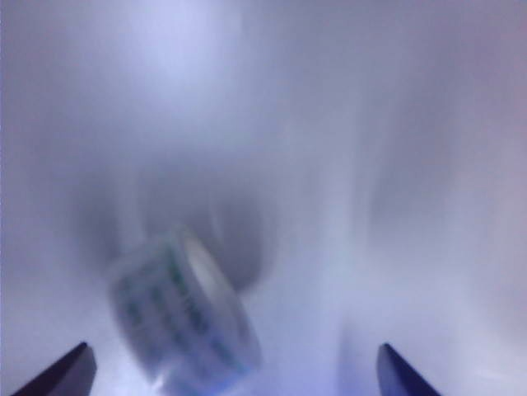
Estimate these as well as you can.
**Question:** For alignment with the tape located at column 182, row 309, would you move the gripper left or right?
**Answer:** Left

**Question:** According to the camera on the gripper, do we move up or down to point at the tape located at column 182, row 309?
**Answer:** Up

